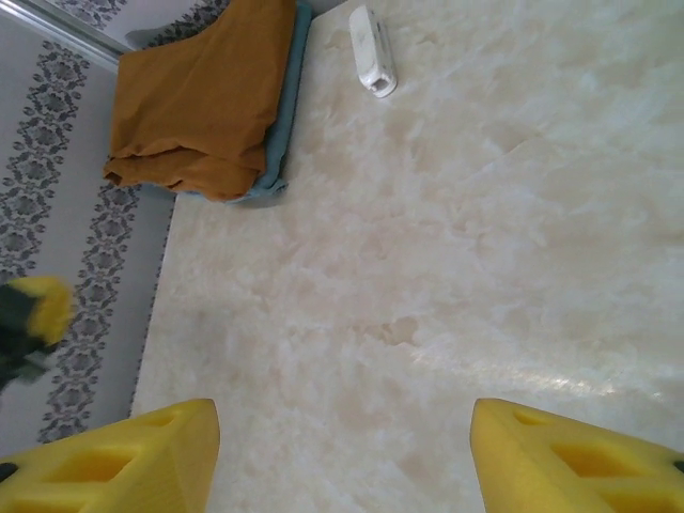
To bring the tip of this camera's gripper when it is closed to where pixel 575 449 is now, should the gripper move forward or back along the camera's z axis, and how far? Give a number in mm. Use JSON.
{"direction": "back", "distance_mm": 23}

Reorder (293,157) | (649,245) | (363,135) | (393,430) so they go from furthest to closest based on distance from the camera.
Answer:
1. (293,157)
2. (363,135)
3. (393,430)
4. (649,245)

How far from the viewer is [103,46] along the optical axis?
0.730 metres

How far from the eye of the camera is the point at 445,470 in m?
0.336

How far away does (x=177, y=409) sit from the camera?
0.084 meters

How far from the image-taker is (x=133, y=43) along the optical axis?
0.732 metres

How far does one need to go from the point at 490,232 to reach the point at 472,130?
101 millimetres

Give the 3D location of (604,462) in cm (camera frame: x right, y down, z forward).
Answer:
(4.4, 3.4, 7.0)

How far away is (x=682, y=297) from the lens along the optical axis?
26.1 cm

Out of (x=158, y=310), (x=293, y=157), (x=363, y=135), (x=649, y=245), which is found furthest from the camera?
(x=158, y=310)

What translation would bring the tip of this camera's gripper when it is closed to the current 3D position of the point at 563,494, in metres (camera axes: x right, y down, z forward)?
(0.030, -0.003, -0.036)

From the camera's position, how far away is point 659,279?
0.888 ft

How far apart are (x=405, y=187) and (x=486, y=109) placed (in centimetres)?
10.3

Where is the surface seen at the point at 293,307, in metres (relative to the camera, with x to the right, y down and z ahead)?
(-0.057, 0.054, 0.495)

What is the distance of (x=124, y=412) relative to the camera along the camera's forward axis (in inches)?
30.02

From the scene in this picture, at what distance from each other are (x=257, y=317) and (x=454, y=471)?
29.9cm

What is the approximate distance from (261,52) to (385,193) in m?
0.263

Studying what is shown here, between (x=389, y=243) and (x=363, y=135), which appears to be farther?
(x=363, y=135)

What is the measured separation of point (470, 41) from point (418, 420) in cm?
36.2

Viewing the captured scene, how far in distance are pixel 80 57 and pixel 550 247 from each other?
0.809 metres

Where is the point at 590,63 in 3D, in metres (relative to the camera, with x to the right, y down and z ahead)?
(0.197, -0.157, 0.329)

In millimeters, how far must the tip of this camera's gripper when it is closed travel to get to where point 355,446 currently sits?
334

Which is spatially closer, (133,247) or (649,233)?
(649,233)

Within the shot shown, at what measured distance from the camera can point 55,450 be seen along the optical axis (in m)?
0.068

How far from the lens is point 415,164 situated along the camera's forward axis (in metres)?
0.422

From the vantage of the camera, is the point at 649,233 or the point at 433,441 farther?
the point at 433,441

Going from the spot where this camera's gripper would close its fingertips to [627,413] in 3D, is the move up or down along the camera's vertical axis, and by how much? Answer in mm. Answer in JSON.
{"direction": "down", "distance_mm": 62}
